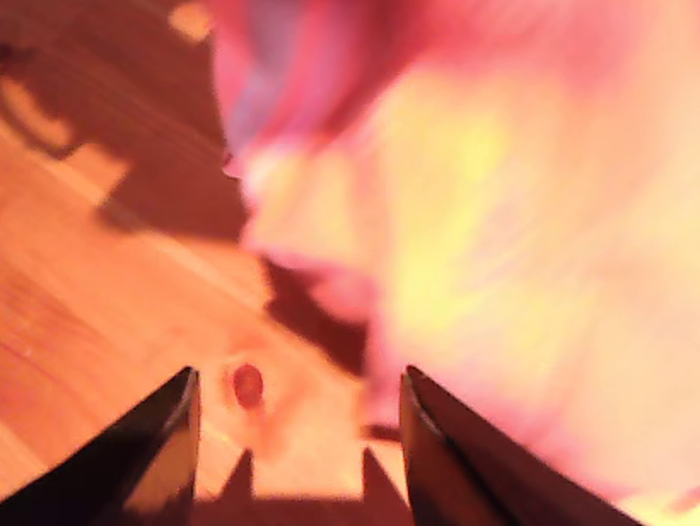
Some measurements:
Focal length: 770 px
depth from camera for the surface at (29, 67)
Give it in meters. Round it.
0.37 m
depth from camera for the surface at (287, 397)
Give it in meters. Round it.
0.28 m
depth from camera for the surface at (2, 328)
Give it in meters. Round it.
0.30 m
